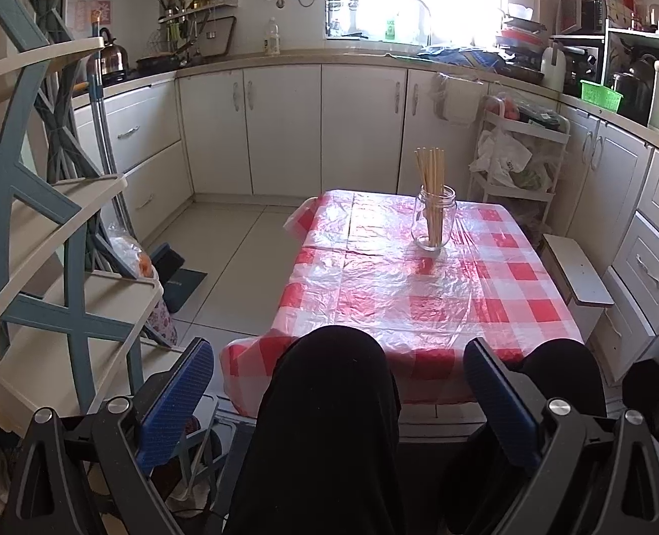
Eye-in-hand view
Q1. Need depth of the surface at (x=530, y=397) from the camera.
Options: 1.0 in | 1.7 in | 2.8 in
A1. 2.8 in

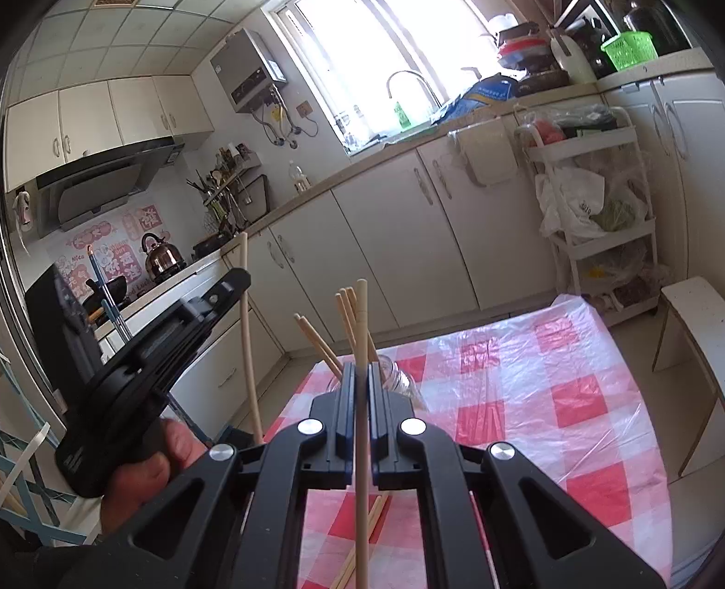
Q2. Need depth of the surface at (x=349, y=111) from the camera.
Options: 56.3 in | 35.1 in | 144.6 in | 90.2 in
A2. 56.3 in

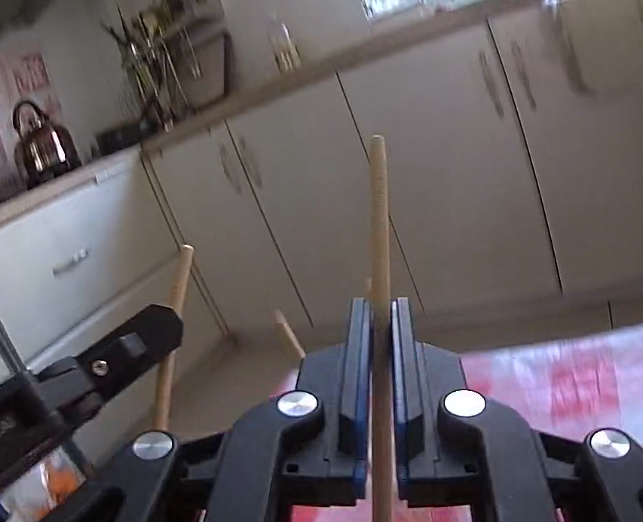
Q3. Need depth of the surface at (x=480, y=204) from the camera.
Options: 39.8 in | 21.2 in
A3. 39.8 in

